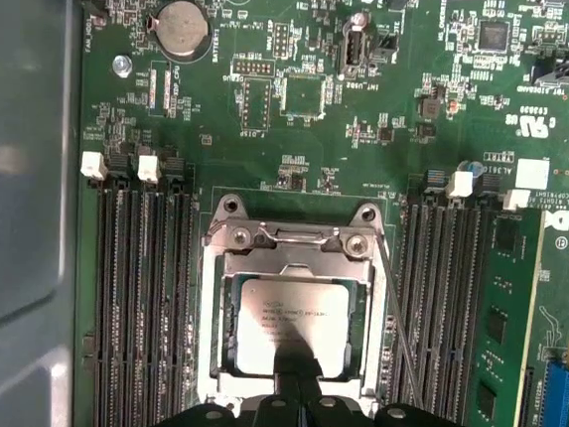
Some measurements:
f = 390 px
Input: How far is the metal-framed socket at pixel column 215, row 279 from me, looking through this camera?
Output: 16.2 cm
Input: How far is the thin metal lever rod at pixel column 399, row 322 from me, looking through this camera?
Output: 16.6 cm
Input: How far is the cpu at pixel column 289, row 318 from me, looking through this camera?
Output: 15.8 cm
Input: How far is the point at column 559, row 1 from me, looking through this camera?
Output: 16.2 cm
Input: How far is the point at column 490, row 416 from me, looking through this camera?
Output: 15.1 cm
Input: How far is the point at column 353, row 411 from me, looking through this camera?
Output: 10.9 cm
